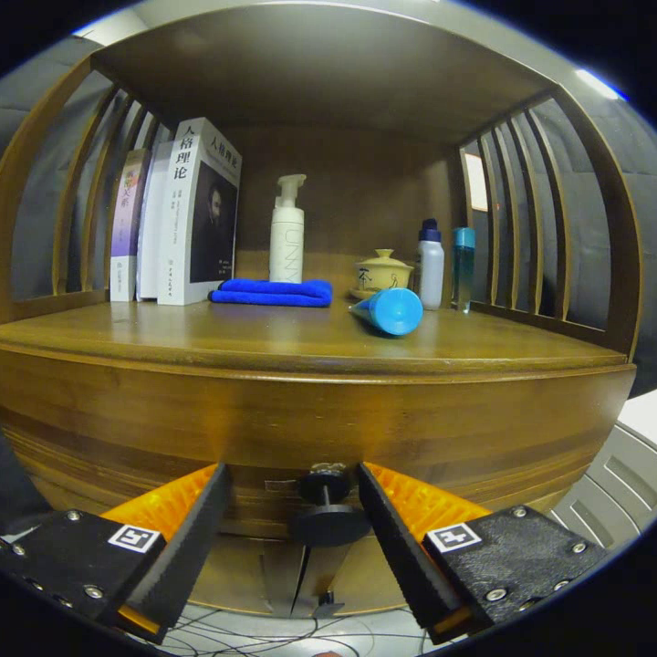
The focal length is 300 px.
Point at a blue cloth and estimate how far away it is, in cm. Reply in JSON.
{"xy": [244, 290], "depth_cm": 32.7}
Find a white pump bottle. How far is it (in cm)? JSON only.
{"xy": [288, 215], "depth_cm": 34.9}
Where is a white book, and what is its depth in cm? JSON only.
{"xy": [203, 176], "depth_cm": 28.5}
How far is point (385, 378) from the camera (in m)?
0.129
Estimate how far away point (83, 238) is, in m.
0.252
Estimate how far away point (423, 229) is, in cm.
35.2
